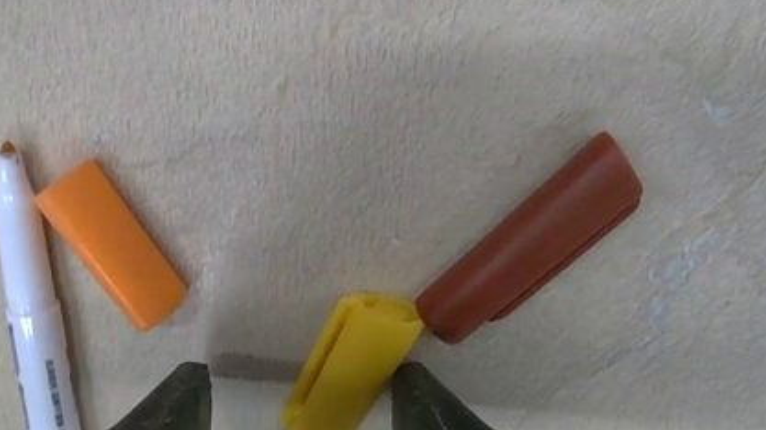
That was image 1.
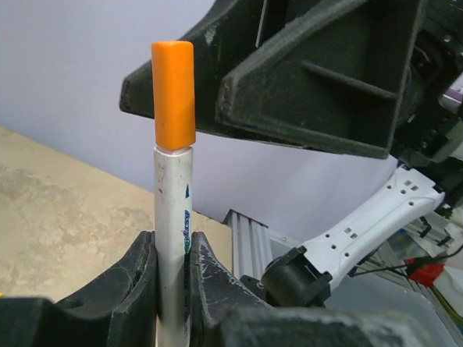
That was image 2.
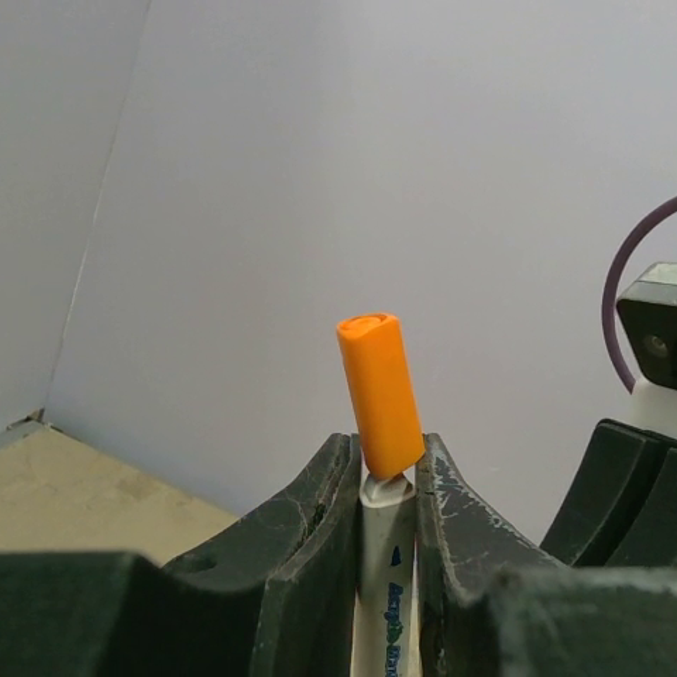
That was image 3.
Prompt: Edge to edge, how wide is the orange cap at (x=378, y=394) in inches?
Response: 0.5in.

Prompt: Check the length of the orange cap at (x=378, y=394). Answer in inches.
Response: 1.3in.

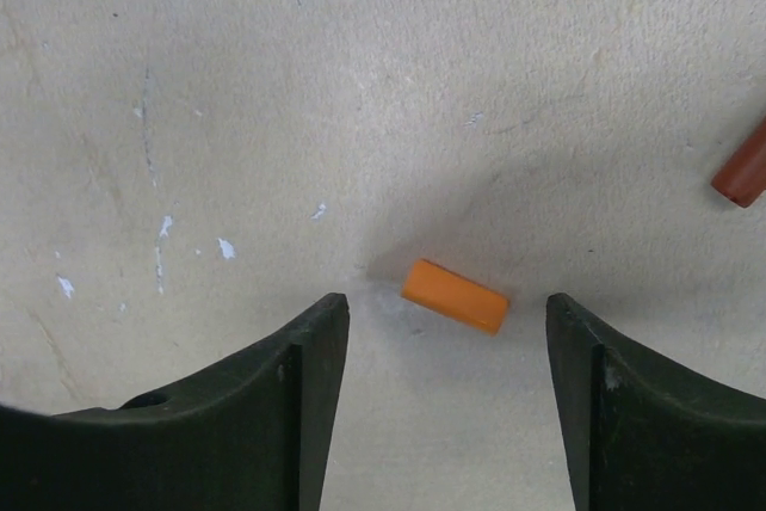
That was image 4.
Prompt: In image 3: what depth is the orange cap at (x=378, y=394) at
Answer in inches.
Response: 4.5in.

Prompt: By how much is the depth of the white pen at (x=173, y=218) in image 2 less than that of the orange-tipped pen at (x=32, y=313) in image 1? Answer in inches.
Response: 1.4in.

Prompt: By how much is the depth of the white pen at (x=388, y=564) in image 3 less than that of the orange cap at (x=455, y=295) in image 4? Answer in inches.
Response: 1.2in.

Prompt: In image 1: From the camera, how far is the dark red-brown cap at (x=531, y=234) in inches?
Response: 5.0in.

